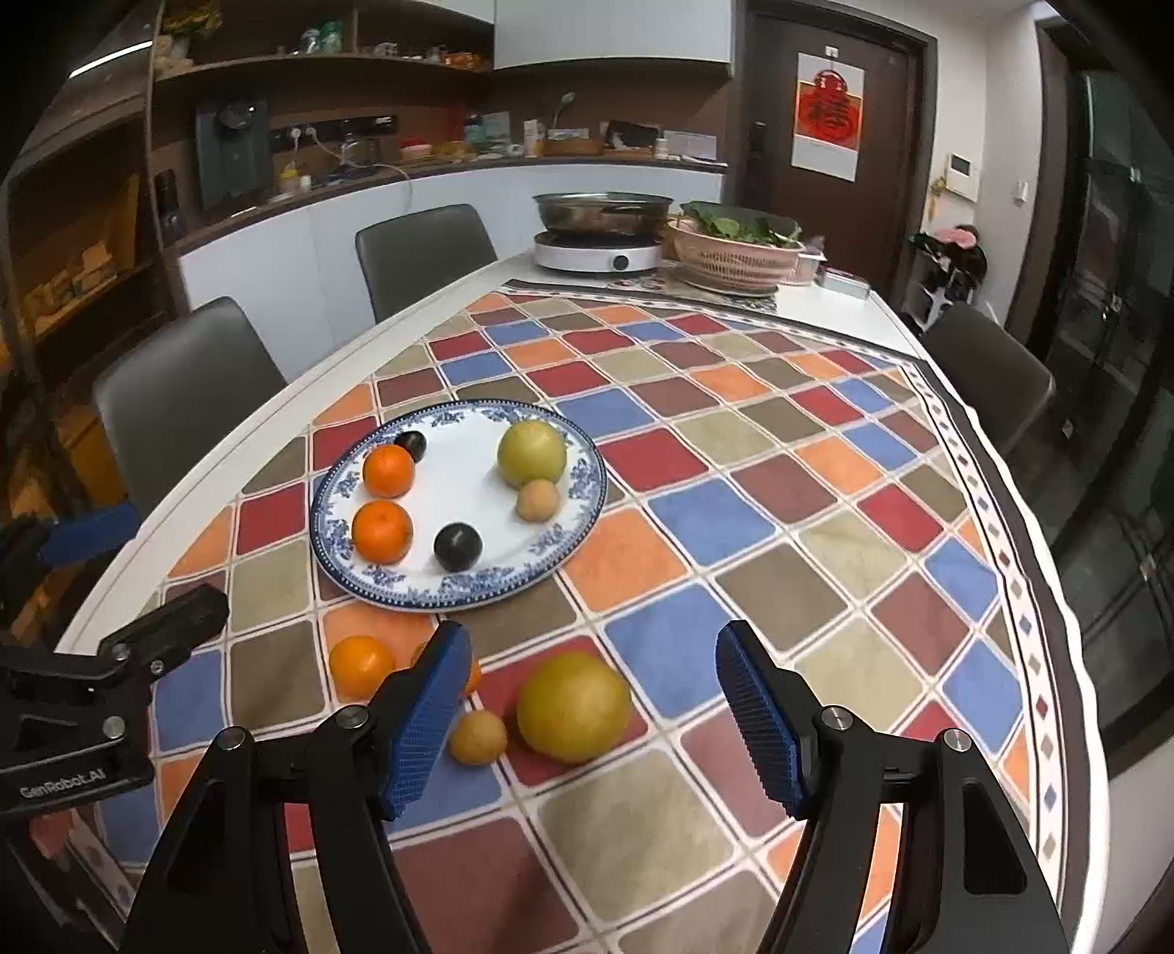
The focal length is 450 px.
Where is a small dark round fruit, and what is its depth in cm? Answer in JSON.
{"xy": [458, 544], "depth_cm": 26.0}
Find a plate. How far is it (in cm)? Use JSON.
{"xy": [458, 481], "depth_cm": 33.0}
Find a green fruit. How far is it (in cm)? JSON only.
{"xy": [572, 704], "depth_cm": 17.2}
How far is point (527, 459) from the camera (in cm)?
30.2
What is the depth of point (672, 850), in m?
0.16
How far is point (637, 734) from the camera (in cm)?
20.1
